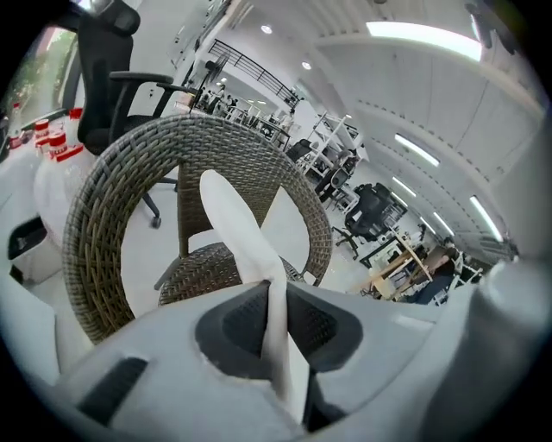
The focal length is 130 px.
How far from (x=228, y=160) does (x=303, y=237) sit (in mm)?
1408

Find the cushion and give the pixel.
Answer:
(235, 220)

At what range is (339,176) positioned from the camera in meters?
2.546

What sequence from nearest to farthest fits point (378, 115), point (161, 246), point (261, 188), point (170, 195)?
point (261, 188)
point (161, 246)
point (170, 195)
point (378, 115)

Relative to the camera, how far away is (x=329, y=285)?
3.696 ft

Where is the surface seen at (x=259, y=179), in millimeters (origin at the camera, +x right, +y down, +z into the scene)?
(-48, -102, 345)

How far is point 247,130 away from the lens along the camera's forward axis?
256mm

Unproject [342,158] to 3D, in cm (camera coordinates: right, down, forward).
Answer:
(138.4, -123.1, 240.1)

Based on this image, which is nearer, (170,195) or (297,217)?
(170,195)

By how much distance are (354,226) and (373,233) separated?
0.381 meters

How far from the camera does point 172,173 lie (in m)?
0.998

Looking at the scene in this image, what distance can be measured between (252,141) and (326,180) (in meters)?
2.777

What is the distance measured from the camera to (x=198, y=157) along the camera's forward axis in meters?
0.216

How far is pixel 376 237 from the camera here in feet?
5.569

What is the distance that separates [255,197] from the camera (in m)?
0.364

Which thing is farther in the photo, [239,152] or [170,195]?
[170,195]

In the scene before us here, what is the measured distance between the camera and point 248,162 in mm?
303

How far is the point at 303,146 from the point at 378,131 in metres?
2.601
